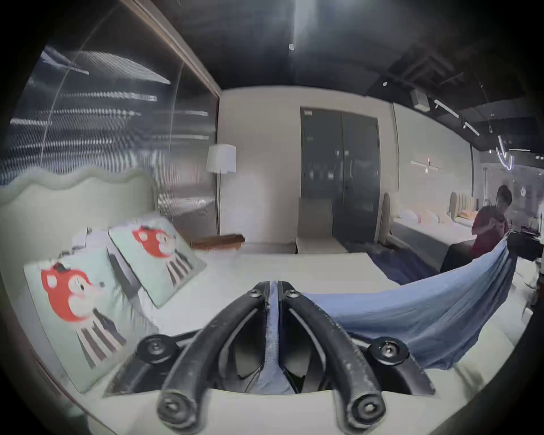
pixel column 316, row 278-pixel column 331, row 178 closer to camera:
pixel column 316, row 278
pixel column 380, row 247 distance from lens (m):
2.4
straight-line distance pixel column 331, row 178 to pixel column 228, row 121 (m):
1.9
